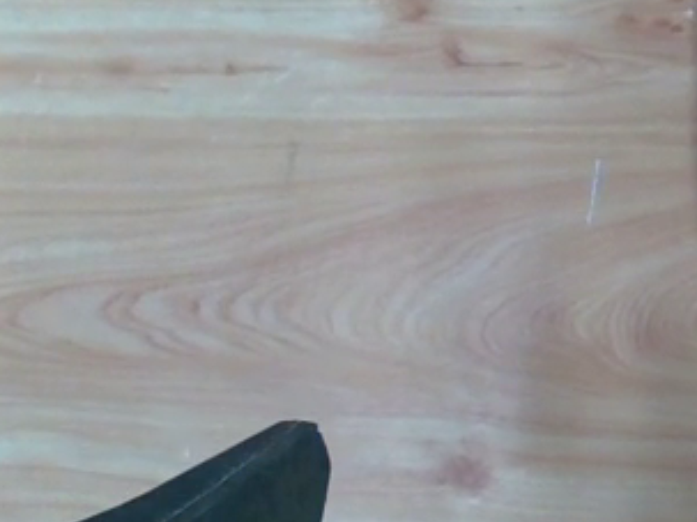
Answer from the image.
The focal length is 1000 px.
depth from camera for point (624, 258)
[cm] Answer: From the viewpoint of this photo, point (624, 258) is 32.5 cm away.
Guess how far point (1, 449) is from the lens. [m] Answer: Relative to the camera, point (1, 449) sits at a depth of 0.373 m.
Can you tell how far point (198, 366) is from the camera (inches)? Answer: The depth of point (198, 366) is 14.1 in.
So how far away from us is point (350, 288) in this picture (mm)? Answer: Point (350, 288) lies at roughly 347 mm from the camera.
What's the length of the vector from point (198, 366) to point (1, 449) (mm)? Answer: Point (198, 366) and point (1, 449) are 73 mm apart.
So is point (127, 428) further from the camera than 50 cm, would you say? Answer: No
